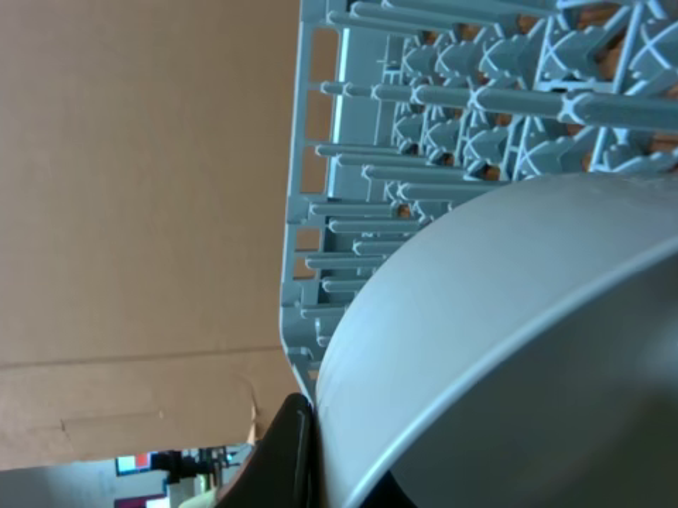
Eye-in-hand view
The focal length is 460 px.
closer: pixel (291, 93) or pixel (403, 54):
Pixel (403, 54).
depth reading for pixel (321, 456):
73 mm.
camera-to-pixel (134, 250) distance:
510 mm.
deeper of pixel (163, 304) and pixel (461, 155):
Pixel (163, 304).
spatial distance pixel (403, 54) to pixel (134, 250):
351 mm.
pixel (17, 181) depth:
450 mm.
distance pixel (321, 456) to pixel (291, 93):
485 mm.
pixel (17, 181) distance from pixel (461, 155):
430 mm.
